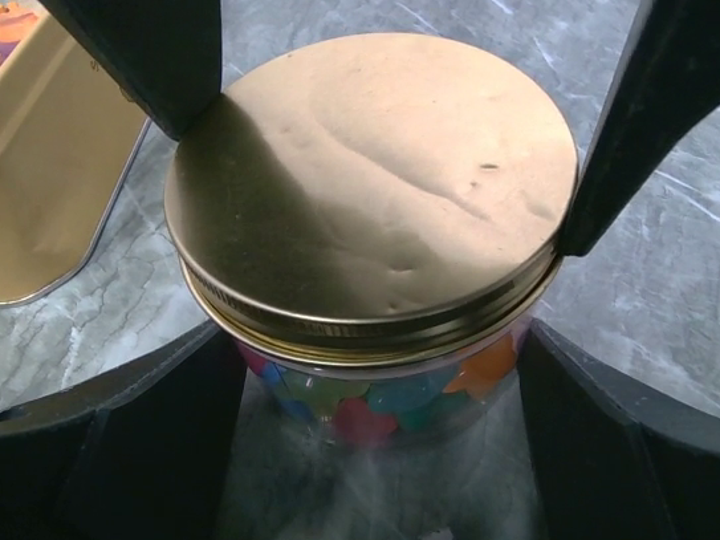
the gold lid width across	75 millimeters
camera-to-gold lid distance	94 millimeters
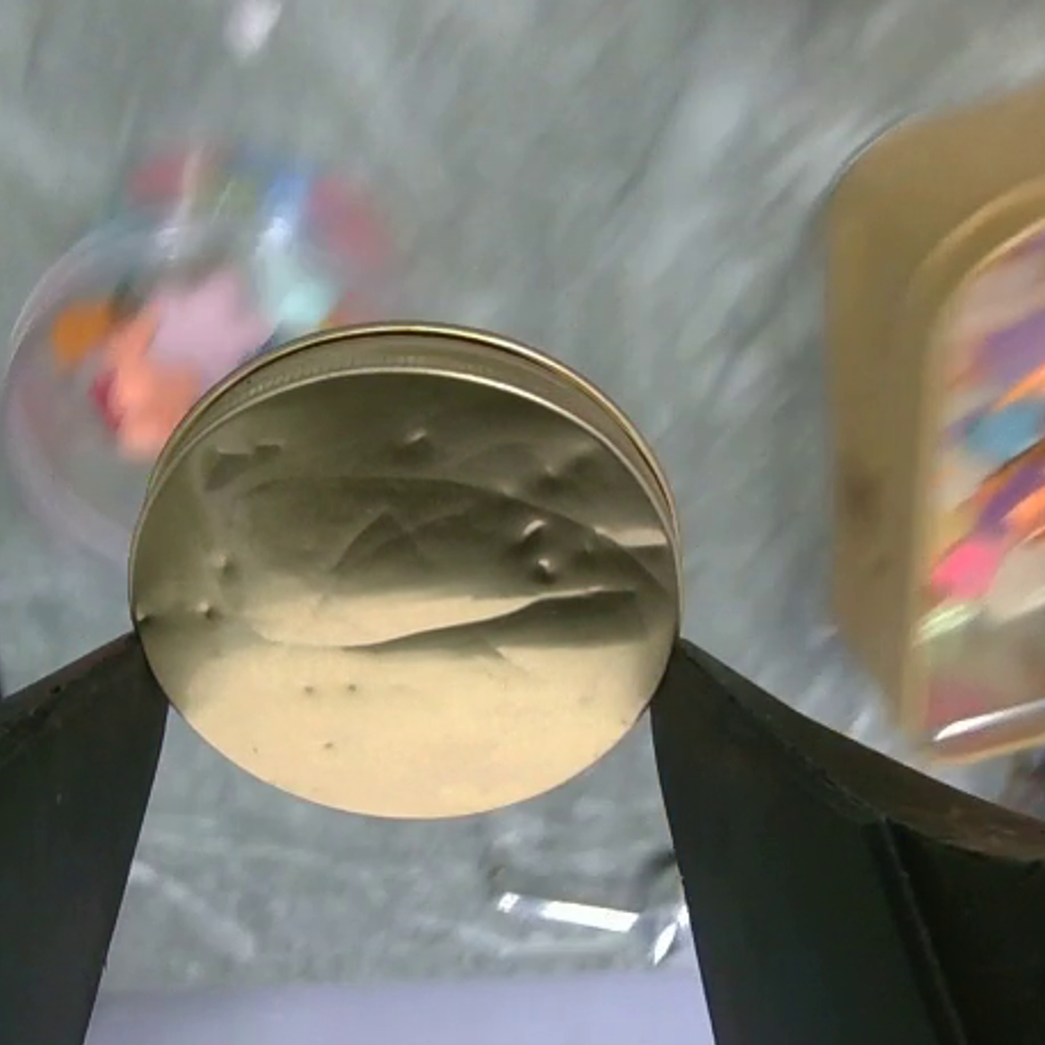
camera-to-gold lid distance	123 millimeters
